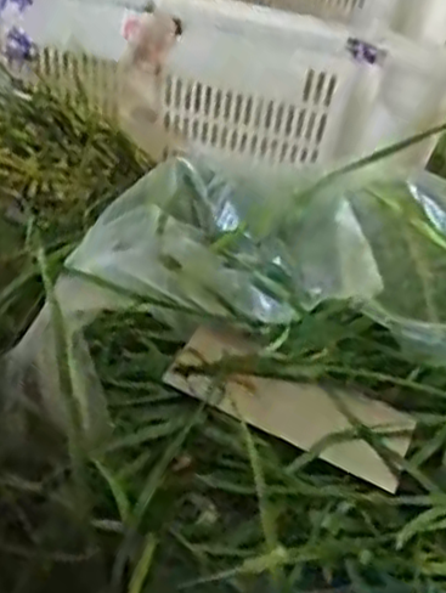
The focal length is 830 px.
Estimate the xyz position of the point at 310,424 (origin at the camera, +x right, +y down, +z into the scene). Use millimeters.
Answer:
(60, 88, 586)

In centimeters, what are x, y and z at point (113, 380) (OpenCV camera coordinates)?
(-7.6, 5.8, 57.2)

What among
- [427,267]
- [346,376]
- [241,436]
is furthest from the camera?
[427,267]

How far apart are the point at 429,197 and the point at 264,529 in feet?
1.15

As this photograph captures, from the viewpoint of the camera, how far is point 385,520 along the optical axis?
0.54 meters

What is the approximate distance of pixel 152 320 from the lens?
2.049ft

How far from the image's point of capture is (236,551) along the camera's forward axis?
19.68 inches

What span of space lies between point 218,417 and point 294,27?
36.1 cm

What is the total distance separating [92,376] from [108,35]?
40.0cm

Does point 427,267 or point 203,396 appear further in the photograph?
point 427,267

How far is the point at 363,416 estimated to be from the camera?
602mm

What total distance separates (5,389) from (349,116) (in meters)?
0.43

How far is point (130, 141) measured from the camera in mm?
893

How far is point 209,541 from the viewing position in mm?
502

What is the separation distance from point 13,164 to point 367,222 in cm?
32.9

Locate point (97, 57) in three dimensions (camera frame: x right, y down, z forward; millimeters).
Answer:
(-128, -244, 830)

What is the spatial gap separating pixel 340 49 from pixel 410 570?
1.442 ft

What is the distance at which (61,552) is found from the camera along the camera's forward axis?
0.49 metres

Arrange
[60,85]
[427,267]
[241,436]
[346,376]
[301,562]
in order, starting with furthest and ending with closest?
1. [60,85]
2. [427,267]
3. [346,376]
4. [241,436]
5. [301,562]

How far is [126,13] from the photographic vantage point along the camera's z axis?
0.77 m

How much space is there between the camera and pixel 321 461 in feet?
1.87

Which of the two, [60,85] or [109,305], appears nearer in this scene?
[109,305]
